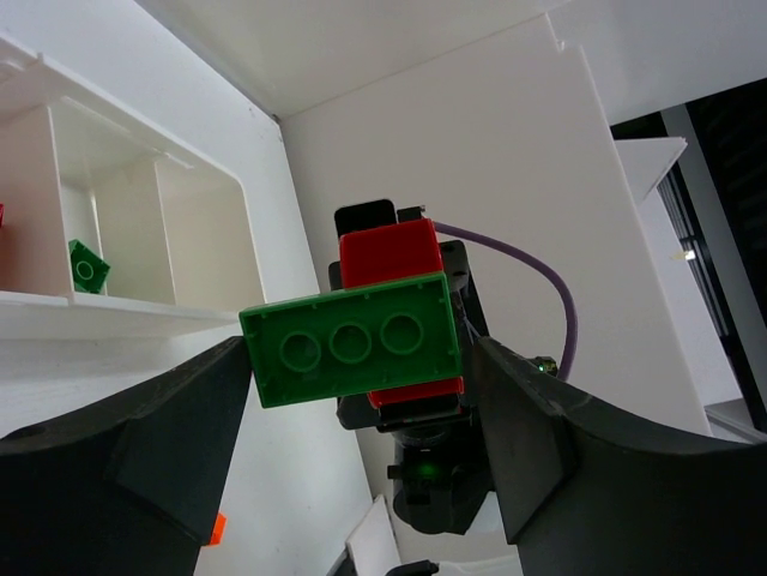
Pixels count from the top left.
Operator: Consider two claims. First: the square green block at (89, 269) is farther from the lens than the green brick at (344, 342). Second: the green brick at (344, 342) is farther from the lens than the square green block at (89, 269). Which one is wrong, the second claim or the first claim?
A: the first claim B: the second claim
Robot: B: the second claim
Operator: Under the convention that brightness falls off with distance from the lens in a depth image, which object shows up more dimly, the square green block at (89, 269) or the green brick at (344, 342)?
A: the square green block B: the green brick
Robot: A: the square green block
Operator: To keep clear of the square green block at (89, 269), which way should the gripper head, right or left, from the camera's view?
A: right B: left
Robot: A: right
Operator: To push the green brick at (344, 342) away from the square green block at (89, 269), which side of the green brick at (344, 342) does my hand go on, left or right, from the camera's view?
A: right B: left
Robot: B: left
